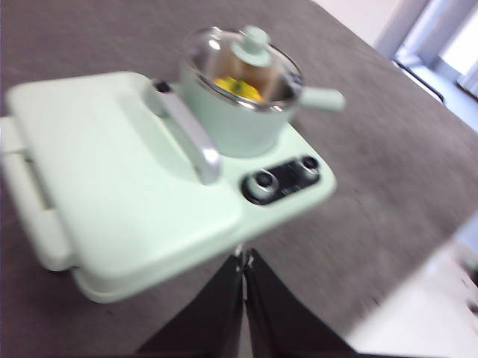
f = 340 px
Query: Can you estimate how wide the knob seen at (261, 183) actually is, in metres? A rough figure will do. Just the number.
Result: 0.04
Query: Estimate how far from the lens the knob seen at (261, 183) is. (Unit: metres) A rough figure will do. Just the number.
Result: 0.41
